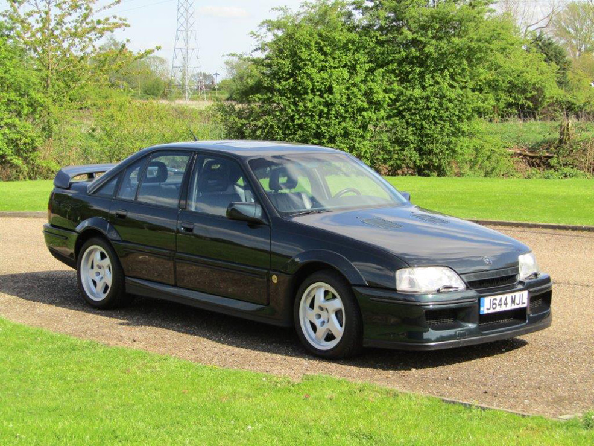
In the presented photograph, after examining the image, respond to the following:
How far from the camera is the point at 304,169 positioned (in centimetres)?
753

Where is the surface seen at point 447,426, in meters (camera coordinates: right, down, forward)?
(0.81, 1.10, 4.55)

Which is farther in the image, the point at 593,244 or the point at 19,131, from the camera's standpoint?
the point at 19,131

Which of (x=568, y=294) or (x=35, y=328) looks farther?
(x=568, y=294)

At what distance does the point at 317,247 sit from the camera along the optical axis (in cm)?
647

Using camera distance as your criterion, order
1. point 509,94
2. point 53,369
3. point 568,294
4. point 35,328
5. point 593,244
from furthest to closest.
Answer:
1. point 509,94
2. point 593,244
3. point 568,294
4. point 35,328
5. point 53,369

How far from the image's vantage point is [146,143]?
1220 inches

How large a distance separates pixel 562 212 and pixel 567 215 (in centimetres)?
43

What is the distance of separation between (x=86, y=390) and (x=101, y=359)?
32.1 inches

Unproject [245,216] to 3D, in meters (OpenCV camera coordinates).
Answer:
(-0.43, -0.05, 6.97)

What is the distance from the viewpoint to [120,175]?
851 cm

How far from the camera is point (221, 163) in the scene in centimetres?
765

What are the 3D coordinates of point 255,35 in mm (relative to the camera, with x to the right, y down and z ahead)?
(-1609, -7336, 33094)

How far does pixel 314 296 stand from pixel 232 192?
1.40 meters

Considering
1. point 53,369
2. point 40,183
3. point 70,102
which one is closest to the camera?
point 53,369

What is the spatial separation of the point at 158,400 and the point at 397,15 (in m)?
29.8

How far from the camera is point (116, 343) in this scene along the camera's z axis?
694cm

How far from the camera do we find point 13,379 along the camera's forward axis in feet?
18.2

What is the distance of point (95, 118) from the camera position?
31.0 m

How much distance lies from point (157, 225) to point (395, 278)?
268 centimetres

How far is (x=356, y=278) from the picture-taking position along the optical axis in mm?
6191

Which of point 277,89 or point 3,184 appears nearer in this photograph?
point 3,184

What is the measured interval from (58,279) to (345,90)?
2310cm
